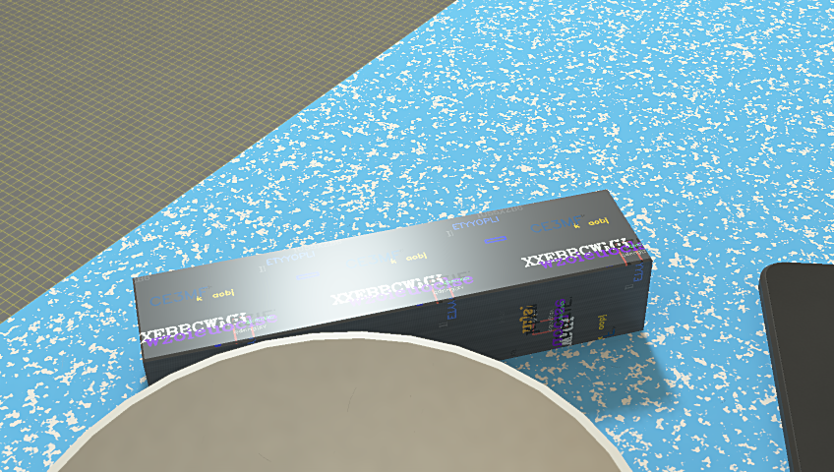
Camera-to-box at <415, 286> range? Tell me briefly. Roughly 42.9 cm.
Camera-to-pixel <548, 317> range? Tell me briefly. Roughly 44.2 cm.
Camera-to-pixel <88, 351> range? Tell me briefly. Roughly 46.0 cm.
Camera-to-pixel <190, 453> range? Tell me briefly. Roughly 38.2 cm.
Camera-to-pixel <740, 286> range? Tell me briefly. Roughly 47.9 cm.
Camera-to-pixel <288, 294> range? Tell me briefly. Roughly 42.7 cm.
What's the distance to pixel <643, 227> from the camera position? Tell me briefly. The depth is 50.8 cm.
